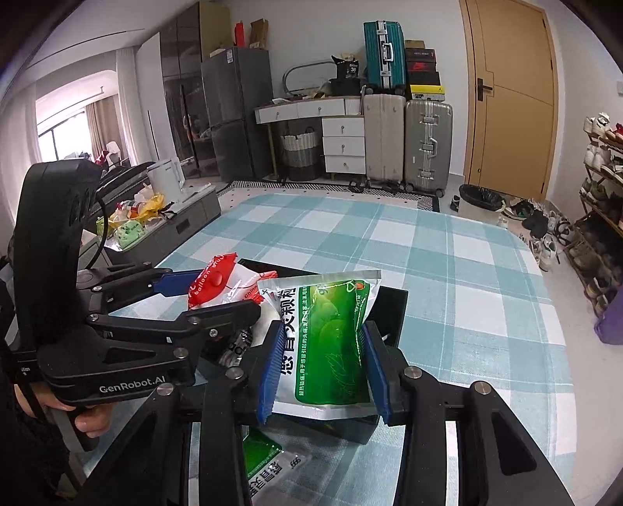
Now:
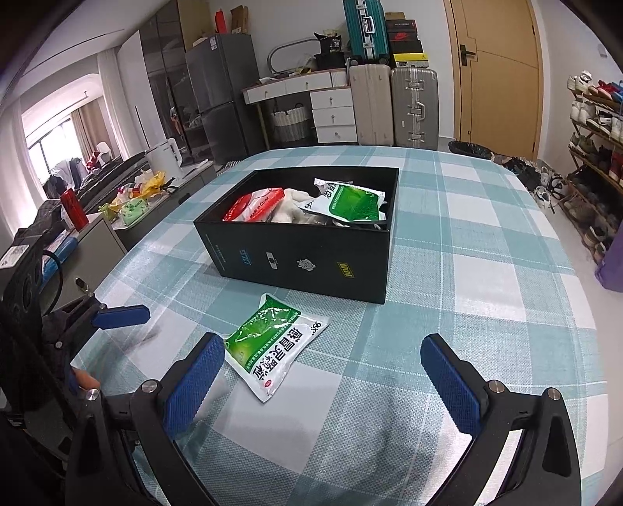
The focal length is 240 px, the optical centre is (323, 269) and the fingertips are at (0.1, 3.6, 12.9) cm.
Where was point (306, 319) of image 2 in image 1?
[285, 454]
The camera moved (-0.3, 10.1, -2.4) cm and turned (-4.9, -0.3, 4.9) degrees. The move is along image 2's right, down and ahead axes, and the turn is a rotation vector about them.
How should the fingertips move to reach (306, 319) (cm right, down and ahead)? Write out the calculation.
Match in image 1: (285, 454)
Lens distortion: too large to triangulate
Depth ≈ 18.8 cm
Right of the camera = (x − centre x) × depth ÷ focal length = (306 − 323) × 18.8 ÷ 240 = -1.3 cm
Down from the camera = (y − centre y) × depth ÷ focal length = (319 − 269) × 18.8 ÷ 240 = 3.9 cm
Offset = (right, down, depth) − fingertips = (-1.3, 3.9, 18.8) − (0.1, 3.6, 12.9) = (-1.4, 0.3, 5.9) cm
Between the fingers? no
